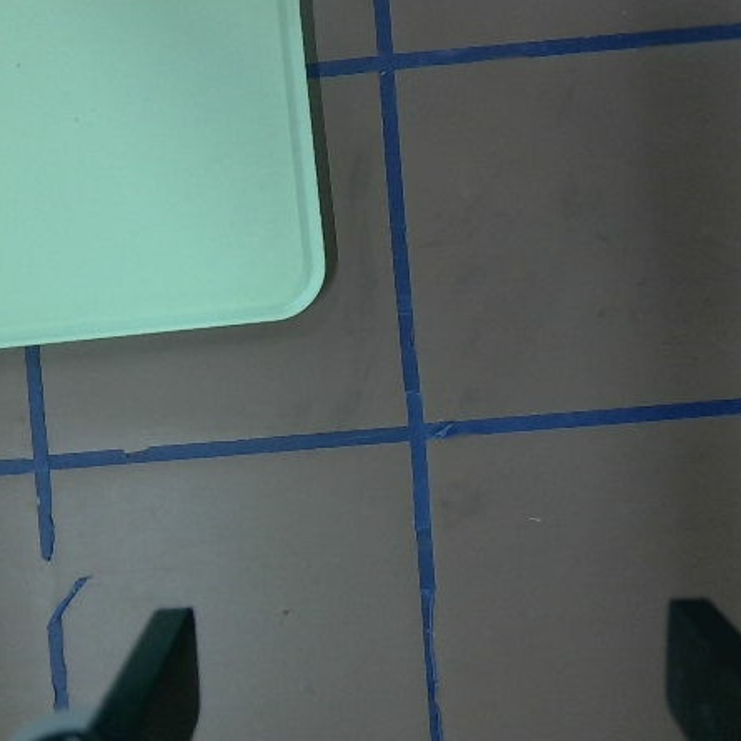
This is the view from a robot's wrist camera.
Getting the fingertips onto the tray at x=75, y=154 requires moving 8.0 in left, 5.6 in up and 13.6 in forward.
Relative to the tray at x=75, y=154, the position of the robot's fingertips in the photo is lower.
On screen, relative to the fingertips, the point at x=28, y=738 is lower.
